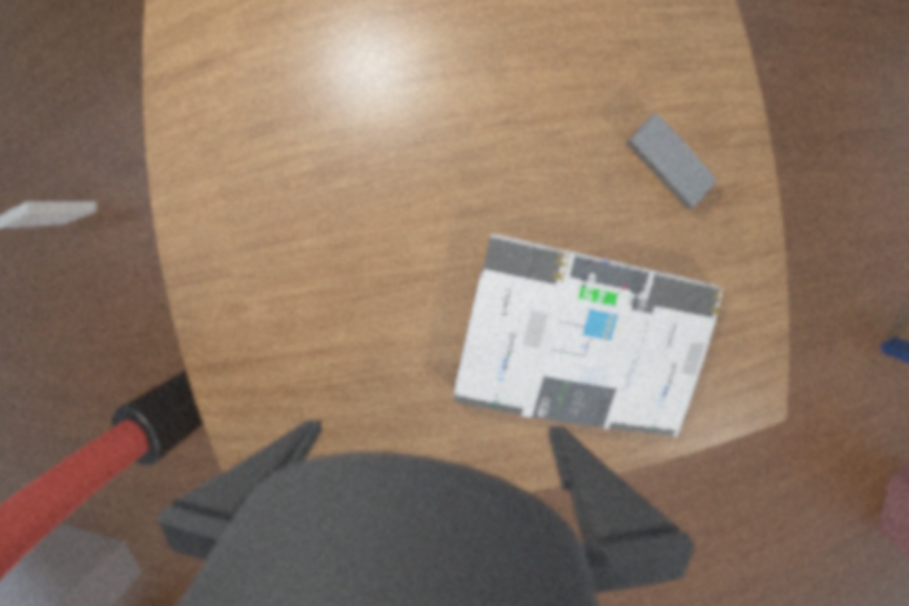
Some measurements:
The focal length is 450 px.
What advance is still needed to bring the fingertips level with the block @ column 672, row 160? Roughly 29.6 centimetres.
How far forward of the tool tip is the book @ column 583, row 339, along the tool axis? Roughly 28.3 centimetres.
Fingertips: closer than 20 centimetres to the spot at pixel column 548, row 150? No.
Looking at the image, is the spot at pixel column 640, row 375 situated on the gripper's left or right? Right.
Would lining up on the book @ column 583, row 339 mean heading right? Yes.
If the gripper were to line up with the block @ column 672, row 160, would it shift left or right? Right.
